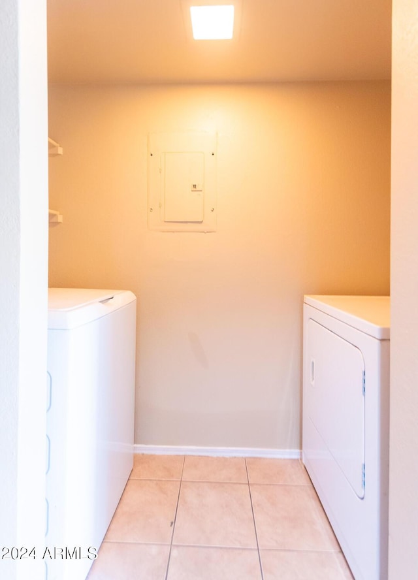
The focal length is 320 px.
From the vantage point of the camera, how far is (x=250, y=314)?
189 cm

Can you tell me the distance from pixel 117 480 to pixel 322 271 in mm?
1533

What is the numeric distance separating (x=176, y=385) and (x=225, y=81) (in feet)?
5.94

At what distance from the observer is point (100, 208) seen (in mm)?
1906

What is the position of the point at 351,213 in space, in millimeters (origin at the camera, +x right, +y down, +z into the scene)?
(835, -451, 1860)

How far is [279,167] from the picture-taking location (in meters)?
1.86

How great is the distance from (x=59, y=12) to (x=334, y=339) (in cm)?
183

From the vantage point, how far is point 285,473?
1.74 metres

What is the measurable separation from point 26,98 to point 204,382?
5.21ft

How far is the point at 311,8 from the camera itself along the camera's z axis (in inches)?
52.4

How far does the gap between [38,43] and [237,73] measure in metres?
1.30

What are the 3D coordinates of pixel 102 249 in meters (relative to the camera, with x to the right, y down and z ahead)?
(-0.64, -0.25, 1.91)

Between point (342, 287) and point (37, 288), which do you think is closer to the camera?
point (37, 288)

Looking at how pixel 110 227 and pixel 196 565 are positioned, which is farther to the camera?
pixel 110 227

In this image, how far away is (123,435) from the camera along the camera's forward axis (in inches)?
60.6

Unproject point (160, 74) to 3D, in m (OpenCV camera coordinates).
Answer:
(-0.27, -1.21, 1.78)

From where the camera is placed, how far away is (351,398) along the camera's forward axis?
1137 millimetres

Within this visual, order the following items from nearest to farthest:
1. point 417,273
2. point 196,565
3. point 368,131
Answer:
point 417,273 → point 196,565 → point 368,131

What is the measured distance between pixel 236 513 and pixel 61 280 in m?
1.56

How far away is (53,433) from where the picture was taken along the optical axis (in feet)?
3.01

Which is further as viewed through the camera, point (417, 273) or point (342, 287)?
point (342, 287)

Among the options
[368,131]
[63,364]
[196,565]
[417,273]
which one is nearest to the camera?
[417,273]

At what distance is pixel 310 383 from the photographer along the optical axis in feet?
5.54
